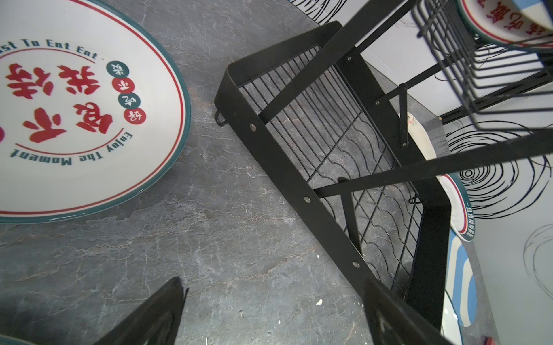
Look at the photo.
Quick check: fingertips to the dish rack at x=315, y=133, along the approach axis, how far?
about 10.0 in

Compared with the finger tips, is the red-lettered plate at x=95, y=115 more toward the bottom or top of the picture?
top

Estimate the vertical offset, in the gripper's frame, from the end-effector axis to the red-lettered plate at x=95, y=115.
up: 2.1 in

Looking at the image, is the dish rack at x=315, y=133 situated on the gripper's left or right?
right

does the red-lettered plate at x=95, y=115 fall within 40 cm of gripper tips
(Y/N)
Y

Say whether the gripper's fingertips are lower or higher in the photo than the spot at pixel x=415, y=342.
higher

